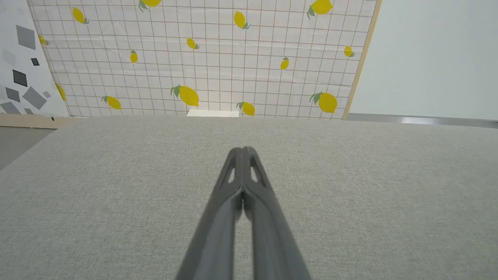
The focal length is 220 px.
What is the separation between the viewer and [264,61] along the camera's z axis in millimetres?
845

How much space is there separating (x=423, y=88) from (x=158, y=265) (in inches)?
53.59

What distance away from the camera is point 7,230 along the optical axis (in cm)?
19.9

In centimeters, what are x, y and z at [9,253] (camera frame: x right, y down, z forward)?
(-22.1, 10.6, 17.9)

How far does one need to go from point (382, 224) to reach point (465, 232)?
8.7 centimetres

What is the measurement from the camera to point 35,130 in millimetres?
980

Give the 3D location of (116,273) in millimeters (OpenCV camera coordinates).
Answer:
(-111, 113, 175)

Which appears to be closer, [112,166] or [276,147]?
[112,166]

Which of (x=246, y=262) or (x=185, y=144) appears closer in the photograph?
(x=246, y=262)

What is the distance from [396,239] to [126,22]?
0.943m

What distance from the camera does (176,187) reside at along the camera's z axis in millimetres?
258

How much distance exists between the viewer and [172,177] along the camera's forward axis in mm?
271

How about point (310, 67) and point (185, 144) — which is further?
point (310, 67)

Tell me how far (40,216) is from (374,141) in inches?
18.59

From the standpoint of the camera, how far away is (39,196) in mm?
238

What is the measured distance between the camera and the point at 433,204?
0.865 feet

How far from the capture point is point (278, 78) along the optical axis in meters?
0.883

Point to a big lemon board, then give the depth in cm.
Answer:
[217,52], 82.0 cm
